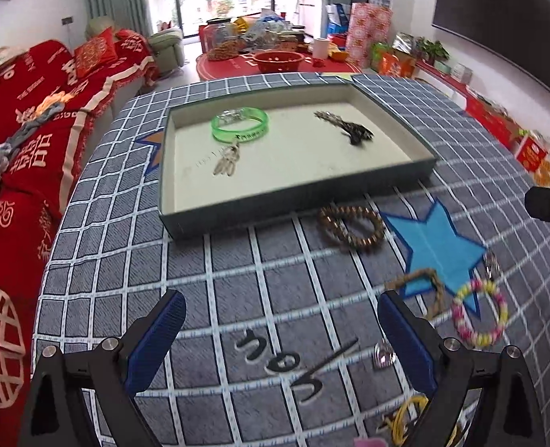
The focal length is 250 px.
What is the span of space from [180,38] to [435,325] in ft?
8.969

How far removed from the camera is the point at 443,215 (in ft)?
0.713

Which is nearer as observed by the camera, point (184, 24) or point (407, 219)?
point (407, 219)

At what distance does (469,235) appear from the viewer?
201 mm

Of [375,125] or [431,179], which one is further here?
[375,125]

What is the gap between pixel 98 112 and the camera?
0.875 meters

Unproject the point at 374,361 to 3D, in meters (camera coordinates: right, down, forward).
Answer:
(0.068, 0.095, 0.140)

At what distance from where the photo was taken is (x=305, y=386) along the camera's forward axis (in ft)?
0.439

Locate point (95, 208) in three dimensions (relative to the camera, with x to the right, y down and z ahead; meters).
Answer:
(-0.212, -0.018, 0.234)

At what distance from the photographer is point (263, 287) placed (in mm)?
179

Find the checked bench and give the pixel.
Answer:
[239, 269]

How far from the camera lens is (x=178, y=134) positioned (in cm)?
31.1

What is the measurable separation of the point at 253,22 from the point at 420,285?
1.464m

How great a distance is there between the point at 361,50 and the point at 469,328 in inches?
107.59

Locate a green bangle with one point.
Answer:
(239,124)

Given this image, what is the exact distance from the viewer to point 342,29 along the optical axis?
7.380ft

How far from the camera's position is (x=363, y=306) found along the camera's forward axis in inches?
6.55

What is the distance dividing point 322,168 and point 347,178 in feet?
0.180

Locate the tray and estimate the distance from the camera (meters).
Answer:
[286,198], 0.202 meters

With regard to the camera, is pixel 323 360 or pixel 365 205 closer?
pixel 323 360
